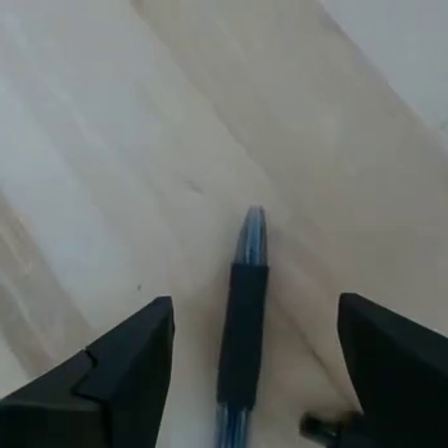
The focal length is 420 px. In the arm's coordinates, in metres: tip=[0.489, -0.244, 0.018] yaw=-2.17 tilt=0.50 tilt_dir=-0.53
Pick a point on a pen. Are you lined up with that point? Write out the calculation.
Pen: pixel (244, 308)
Where the gripper would land: (252, 308)
Error right in the picture ≈ -0.003 m
Error up in the picture ≈ 0.001 m
Picture right, in the arm's axes = (cos(yaw), sin(yaw)) = (cos(-2.17), sin(-2.17)) = (-0.564, -0.826)
Picture up, in the arm's axes = (-sin(yaw), cos(yaw)) = (0.826, -0.564)
Move = error right × picture right + error up × picture up = -0.003 × (-0.564, -0.826) + 0.001 × (0.826, -0.564) = (0.003, 0.002) m
Goal = tip + move = (0.489, -0.244) + (0.003, 0.002) = (0.492, -0.242) m
Distance to move = √(0.003² + 0.002²) = 0.004 m
Lined up (within 0.02 m)? 0.004 < 0.02, so yes
